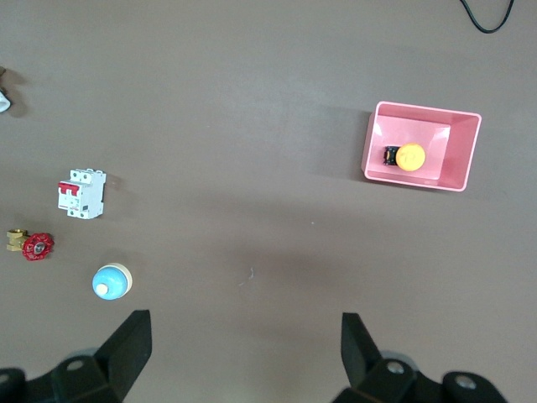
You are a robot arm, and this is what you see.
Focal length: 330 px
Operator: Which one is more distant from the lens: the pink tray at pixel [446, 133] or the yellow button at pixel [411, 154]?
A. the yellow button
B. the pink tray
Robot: B. the pink tray
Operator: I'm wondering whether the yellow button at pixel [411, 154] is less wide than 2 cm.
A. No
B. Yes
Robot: A. No
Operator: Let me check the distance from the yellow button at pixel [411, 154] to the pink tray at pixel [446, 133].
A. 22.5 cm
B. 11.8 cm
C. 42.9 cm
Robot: B. 11.8 cm
